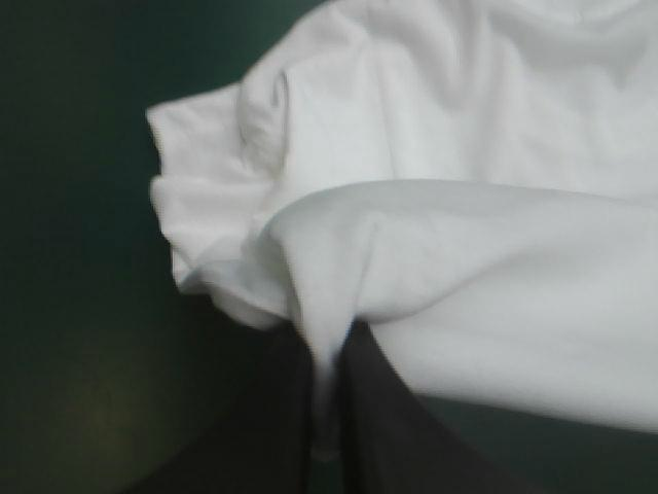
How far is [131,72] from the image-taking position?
0.978 ft

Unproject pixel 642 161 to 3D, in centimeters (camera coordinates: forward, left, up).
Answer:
(28.4, -17.5, 3.4)

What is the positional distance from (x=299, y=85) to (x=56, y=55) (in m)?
0.147

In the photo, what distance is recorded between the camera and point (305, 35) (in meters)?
0.294

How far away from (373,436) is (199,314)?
222mm

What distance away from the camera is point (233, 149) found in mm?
285

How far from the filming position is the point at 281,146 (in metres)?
0.273

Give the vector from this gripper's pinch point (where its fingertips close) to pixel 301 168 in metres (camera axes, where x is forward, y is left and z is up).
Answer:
(0.149, 0.014, 0.060)

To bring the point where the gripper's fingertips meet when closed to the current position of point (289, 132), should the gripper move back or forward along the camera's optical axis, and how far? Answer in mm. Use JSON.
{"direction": "forward", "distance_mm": 150}

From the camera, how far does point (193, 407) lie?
27.2cm

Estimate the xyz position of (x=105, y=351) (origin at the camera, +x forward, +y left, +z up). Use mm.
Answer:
(278, 119, -70)

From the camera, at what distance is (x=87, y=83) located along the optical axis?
0.978 ft

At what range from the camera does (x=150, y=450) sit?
0.270 metres

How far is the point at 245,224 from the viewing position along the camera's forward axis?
276mm

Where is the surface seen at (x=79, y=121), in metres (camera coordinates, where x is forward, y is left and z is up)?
(0.295, 0.141, 0.057)

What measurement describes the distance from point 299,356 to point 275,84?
21.3 centimetres

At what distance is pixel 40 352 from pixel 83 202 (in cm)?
8.5

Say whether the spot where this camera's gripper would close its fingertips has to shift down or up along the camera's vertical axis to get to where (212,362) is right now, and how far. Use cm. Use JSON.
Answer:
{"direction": "down", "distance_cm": 4.5}

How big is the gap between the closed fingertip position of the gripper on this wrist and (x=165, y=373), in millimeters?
185

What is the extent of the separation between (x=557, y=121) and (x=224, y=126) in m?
0.188

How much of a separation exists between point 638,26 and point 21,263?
0.372m

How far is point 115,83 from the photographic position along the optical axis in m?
0.298
